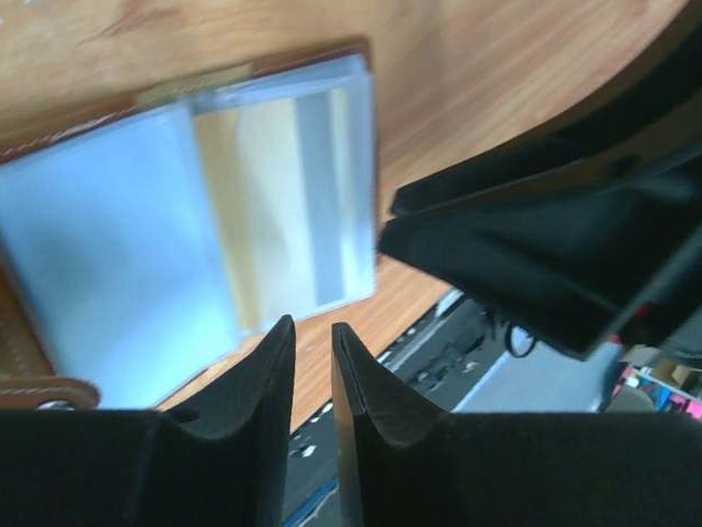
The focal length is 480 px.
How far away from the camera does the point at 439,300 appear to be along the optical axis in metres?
0.310

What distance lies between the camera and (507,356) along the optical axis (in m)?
0.423

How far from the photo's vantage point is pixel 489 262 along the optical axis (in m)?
0.169

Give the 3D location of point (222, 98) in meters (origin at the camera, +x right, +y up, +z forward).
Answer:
(-0.040, 0.051, 0.146)

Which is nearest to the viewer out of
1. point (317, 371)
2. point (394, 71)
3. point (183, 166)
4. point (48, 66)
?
point (48, 66)

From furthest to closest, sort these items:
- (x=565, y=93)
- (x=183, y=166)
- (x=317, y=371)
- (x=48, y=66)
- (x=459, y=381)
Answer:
(x=459, y=381)
(x=565, y=93)
(x=317, y=371)
(x=183, y=166)
(x=48, y=66)

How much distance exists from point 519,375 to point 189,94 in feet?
1.374

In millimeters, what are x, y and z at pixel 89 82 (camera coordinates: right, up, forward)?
(-72, 50, 126)

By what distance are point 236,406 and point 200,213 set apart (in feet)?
0.284

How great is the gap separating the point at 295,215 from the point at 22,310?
0.300 ft

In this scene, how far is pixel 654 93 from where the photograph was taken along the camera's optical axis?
0.157 metres

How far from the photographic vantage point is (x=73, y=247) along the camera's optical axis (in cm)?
12.4

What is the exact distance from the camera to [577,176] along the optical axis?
14.4 centimetres

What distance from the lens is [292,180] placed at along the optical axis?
0.168m

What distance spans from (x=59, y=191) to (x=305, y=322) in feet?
0.424

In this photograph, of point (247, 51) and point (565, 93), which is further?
point (565, 93)

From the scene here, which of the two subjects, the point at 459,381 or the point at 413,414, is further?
the point at 459,381

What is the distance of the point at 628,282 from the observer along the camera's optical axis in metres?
0.152

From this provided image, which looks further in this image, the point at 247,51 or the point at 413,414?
the point at 247,51

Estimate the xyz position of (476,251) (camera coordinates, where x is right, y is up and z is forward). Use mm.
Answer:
(42, 4, 168)

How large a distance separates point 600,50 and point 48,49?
345 millimetres

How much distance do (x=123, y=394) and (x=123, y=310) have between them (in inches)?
1.19

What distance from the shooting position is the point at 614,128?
16.4 cm
